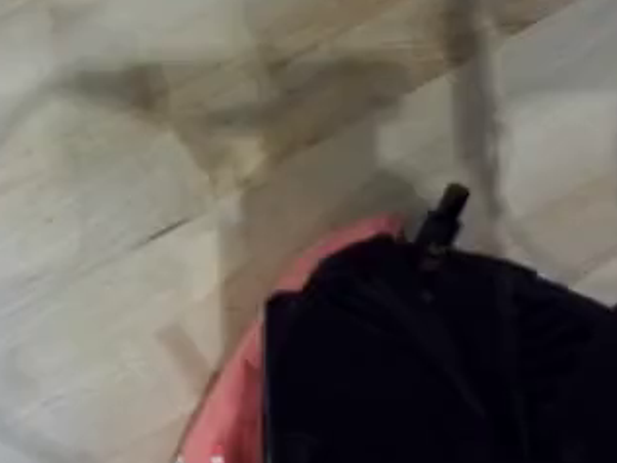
In this image, the point at (116,313) is behind the bag at (219,458) by roughly 6.2 centimetres.
The bag at (219,458) lies at a distance from the point at (194,124) of about 16.9 centimetres.
From the viewpoint of this photo, the point at (30,385) is 36.0 centimetres away.
The vector from the point at (90,26) to the point at (319,40) has a length of 12.1 centimetres.
The range from the camera to the point at (79,237) is 36.2 centimetres.
The point at (424,42) is at a depth of 39.2 centimetres.
